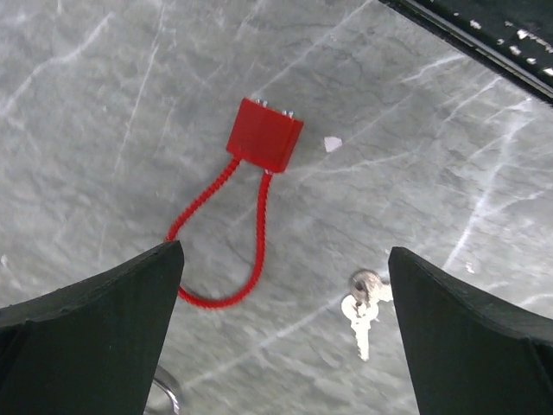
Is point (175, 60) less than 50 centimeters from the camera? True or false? True
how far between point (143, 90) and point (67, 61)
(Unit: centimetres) 5.4 centimeters
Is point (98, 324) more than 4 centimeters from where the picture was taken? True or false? True
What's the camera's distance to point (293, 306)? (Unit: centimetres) 23.6 centimeters
